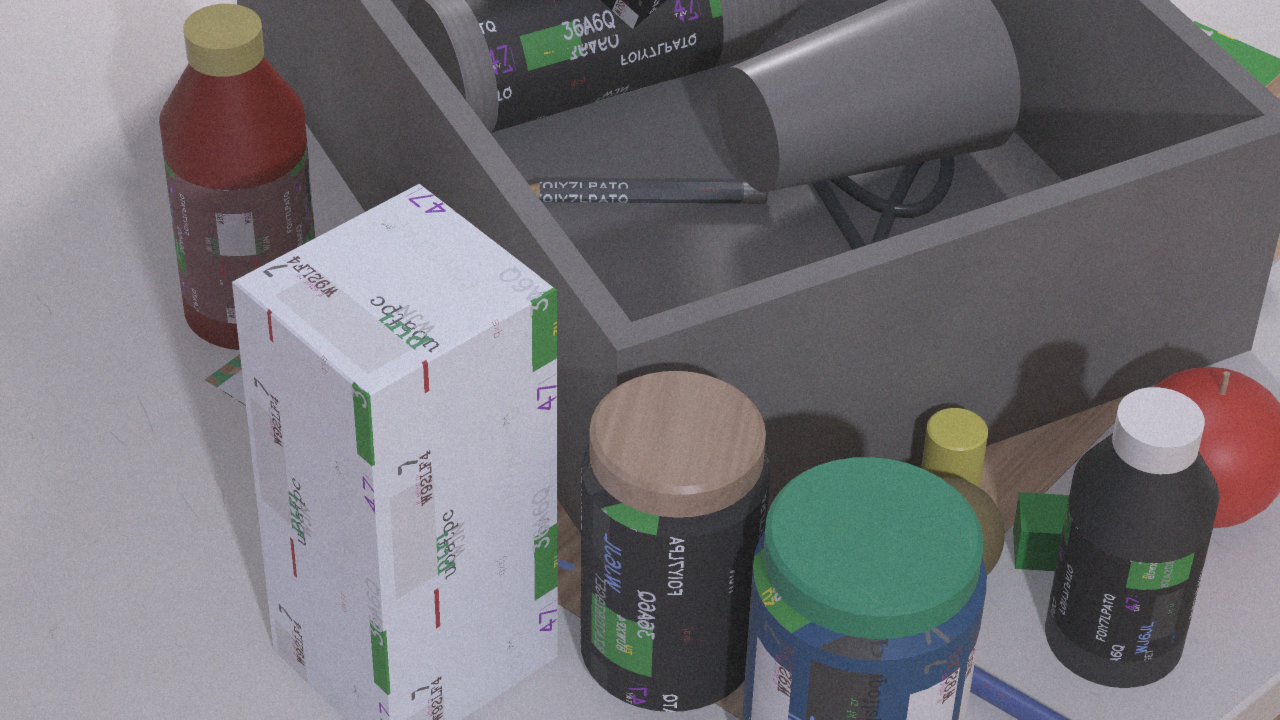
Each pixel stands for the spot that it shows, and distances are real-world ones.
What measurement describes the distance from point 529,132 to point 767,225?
124 mm

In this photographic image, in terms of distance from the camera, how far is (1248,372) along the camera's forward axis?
1.103 m

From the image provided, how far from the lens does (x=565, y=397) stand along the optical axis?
39.14 inches

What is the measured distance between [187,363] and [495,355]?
10.97 inches

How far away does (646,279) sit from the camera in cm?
113.3

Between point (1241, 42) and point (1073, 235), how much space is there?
1.024 ft

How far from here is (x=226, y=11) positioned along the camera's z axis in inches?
40.54

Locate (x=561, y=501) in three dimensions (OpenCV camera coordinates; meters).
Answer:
(-0.031, 0.055, 1.037)

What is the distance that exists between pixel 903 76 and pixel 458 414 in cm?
34.8

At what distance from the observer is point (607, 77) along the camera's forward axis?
3.898ft

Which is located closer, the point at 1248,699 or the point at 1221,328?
the point at 1248,699

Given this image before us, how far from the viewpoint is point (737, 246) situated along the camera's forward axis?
3.774 feet

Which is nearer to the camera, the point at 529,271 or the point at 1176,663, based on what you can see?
the point at 529,271

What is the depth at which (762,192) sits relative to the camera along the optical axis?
3.823ft

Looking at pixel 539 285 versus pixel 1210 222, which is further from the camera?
pixel 1210 222

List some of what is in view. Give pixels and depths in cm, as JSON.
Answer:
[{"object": "cube", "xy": [1038, 530], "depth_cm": 100.5}, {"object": "box", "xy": [404, 460], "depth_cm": 85.0}]

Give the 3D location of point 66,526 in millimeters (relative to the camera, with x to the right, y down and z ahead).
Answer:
(-222, 64, 1026)

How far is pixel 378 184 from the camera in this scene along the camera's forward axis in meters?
1.135
